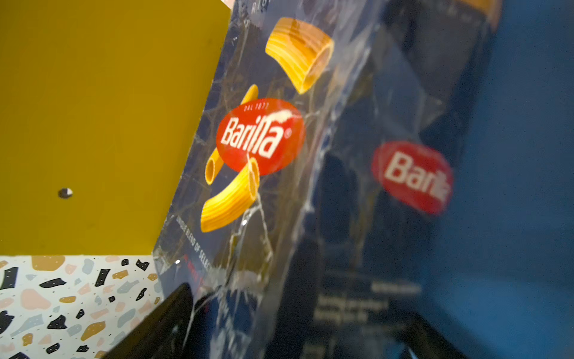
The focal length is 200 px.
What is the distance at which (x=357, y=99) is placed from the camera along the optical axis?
2.24 inches

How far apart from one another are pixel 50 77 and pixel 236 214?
4.92 inches

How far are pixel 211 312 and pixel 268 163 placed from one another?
58 millimetres

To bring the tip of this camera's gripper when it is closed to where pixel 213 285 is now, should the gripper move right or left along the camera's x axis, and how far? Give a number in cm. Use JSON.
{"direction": "left", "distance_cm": 2.7}

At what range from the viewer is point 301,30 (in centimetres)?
8.7

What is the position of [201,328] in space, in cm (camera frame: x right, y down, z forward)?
(-3.1, 5.5, 7.9)

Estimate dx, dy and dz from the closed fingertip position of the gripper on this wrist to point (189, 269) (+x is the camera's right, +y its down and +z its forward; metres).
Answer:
(-0.048, -0.005, 0.013)

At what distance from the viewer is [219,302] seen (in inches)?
2.95

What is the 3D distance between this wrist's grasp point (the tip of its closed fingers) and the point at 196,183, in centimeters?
8.0

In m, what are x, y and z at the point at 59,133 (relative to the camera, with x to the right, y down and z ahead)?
(-0.125, -0.024, 0.113)

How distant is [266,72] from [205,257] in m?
0.09

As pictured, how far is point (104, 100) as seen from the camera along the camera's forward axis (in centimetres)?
12.3

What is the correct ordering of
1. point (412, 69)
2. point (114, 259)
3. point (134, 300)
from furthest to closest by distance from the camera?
point (134, 300)
point (114, 259)
point (412, 69)

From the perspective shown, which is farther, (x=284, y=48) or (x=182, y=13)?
(x=182, y=13)

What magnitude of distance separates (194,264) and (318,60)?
0.346 ft

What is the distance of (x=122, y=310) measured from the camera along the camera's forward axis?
68.1cm

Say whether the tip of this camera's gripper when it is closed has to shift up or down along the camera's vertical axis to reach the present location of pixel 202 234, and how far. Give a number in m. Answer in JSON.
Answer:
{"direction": "up", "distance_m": 0.022}

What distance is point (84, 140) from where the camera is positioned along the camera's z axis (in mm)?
120

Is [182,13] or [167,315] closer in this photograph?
[167,315]

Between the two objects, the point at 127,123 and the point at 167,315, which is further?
the point at 127,123

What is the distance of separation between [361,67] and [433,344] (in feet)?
0.26

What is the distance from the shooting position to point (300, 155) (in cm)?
6.6

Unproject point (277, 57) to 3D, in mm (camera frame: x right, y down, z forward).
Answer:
(-2, -54, 97)

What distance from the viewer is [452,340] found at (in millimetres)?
67

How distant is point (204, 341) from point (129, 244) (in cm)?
10.5

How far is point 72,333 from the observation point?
1.992 ft

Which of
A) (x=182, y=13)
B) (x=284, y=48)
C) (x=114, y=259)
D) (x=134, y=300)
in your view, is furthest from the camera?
(x=134, y=300)
